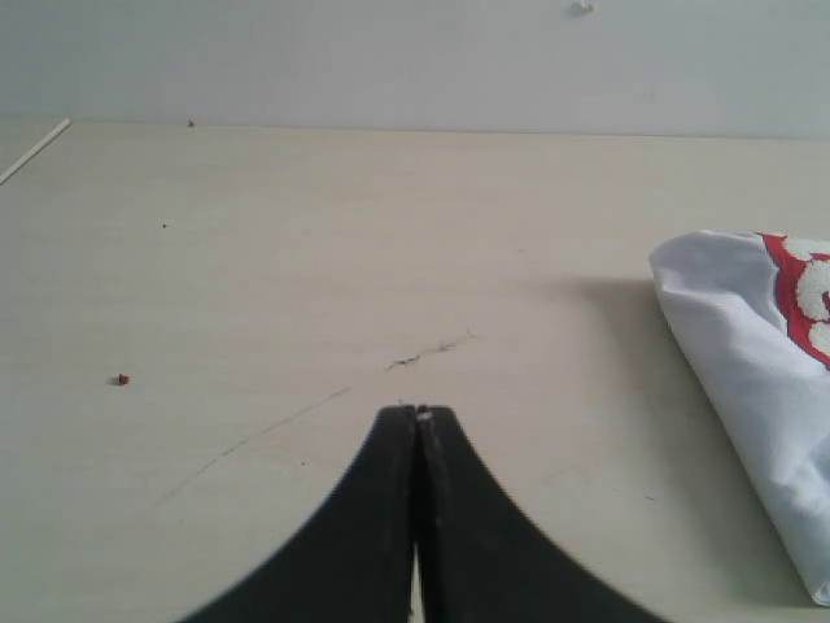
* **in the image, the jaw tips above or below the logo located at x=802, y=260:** below
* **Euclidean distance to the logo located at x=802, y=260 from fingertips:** 0.364 m
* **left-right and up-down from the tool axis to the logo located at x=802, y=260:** right by 0.236 m and down by 0.053 m
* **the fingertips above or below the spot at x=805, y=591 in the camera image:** above
